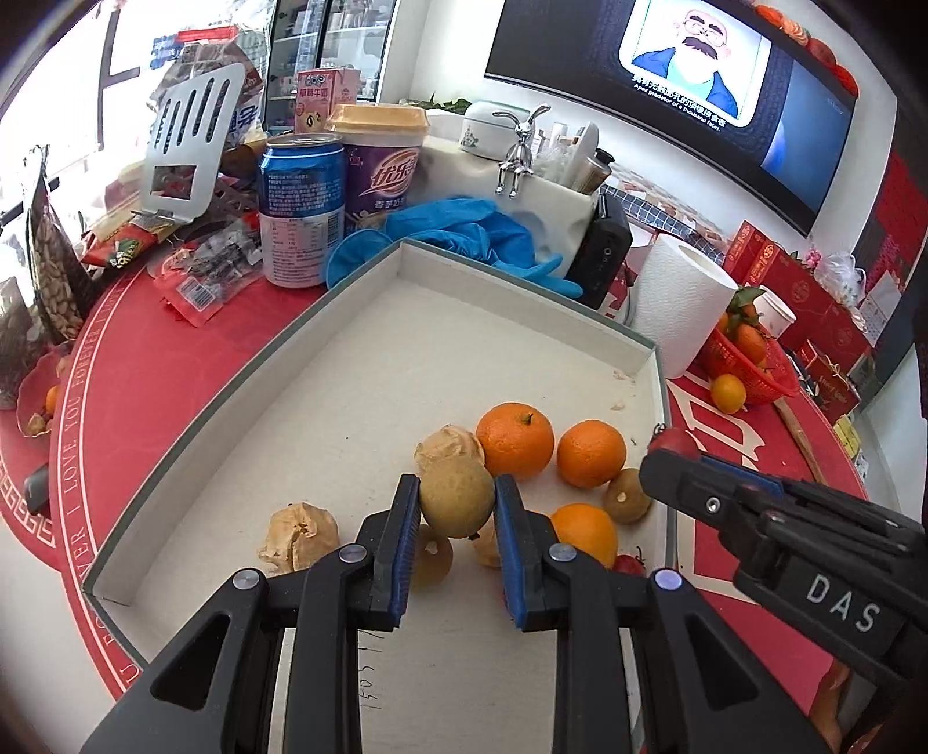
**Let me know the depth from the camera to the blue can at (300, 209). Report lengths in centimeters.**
From the lens, the blue can at (300, 209) is about 19.2 cm away.

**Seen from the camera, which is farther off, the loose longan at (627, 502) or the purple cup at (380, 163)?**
For the loose longan at (627, 502) versus the purple cup at (380, 163), the deeper object is the purple cup.

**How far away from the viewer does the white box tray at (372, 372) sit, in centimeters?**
From where the picture was taken, the white box tray at (372, 372) is about 19.9 cm away.

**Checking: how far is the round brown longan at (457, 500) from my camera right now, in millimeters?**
The depth of the round brown longan at (457, 500) is 103 mm.

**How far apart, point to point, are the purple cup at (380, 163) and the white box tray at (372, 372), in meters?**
In the real scene, the purple cup at (380, 163) and the white box tray at (372, 372) are separated by 0.155 m, point to point.

